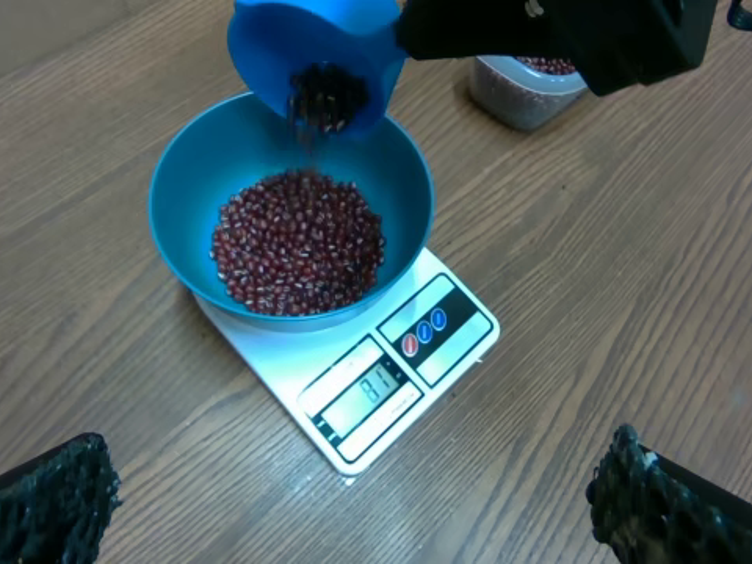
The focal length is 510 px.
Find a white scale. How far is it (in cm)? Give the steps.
Position in the image: (356, 375)
Opposite edges: (272, 392), (429, 253)
Span in pixels = √((429 - 272)² + (392 - 253)²) = 210 px
Real span ≈ 15.0 cm
Distance = focal length · real span / span in pixels = 510 · 15.0 / 210 = 36.4 cm
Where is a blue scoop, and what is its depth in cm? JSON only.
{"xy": [290, 33], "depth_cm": 23.9}
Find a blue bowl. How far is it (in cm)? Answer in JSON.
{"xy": [234, 148], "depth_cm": 35.1}
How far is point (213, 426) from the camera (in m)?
0.336
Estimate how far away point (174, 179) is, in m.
0.315
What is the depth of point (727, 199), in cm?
44.8
